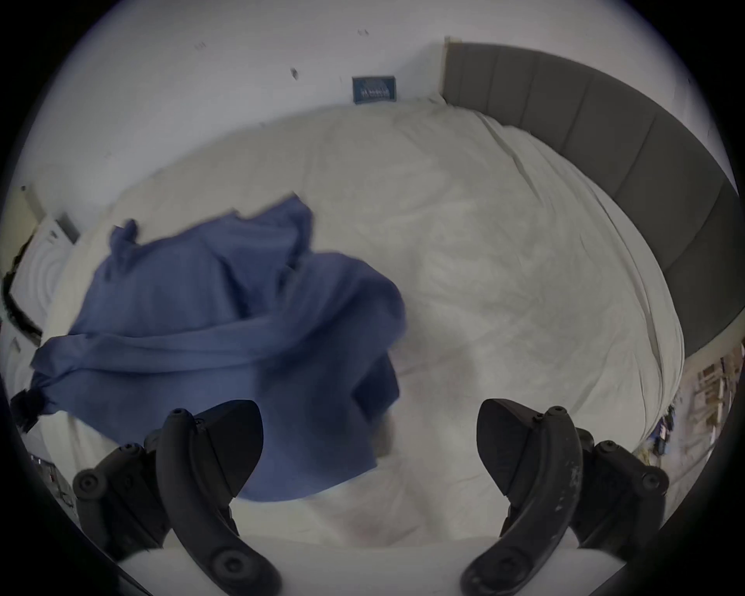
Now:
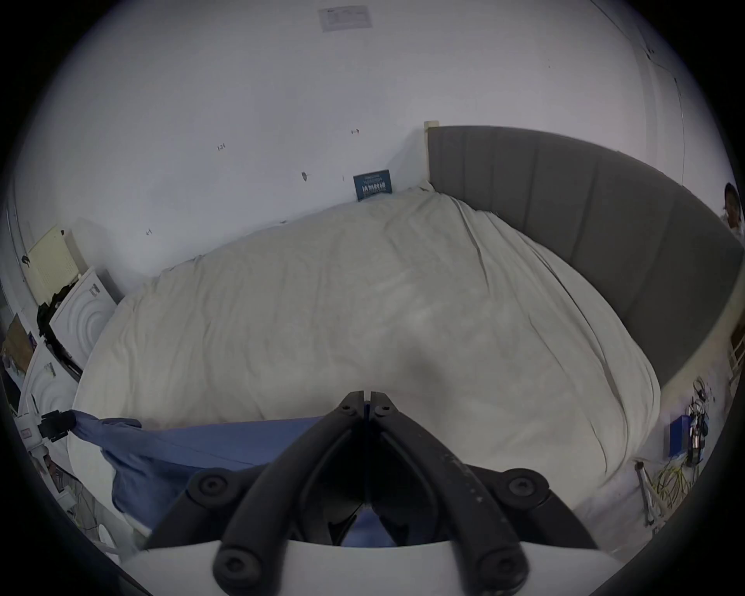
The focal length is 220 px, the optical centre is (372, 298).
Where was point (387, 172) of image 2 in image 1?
[392, 80]
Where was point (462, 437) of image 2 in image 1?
[541, 384]
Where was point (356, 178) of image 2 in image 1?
[356, 80]
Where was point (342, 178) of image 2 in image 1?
[339, 78]
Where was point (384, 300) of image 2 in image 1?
[406, 183]
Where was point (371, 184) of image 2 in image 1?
[372, 90]
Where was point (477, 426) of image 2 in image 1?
[555, 367]
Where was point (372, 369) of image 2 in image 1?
[400, 268]
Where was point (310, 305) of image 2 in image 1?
[295, 186]
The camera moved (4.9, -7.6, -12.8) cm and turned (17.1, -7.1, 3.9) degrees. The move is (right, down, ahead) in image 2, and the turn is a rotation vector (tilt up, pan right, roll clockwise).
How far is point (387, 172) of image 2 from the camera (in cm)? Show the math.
Same point in image 1: (392, 80)
Lens distortion: too large to triangulate
Estimated depth ≈ 95.8 cm
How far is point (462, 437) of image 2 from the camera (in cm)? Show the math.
Same point in image 1: (541, 384)
Lens distortion: too large to triangulate
Estimated depth ≈ 22.2 cm
